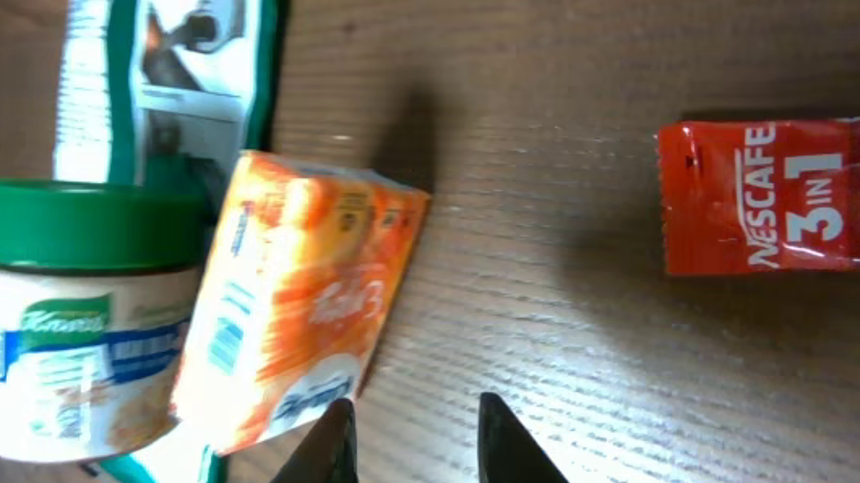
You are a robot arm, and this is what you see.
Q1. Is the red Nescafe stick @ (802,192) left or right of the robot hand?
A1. Right.

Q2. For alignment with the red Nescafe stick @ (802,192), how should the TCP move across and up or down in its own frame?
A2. 7.5 cm to the right, then 4.0 cm up.

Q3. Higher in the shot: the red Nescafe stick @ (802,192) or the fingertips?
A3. The red Nescafe stick @ (802,192).

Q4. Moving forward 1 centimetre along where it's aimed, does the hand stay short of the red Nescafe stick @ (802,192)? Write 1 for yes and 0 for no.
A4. 1

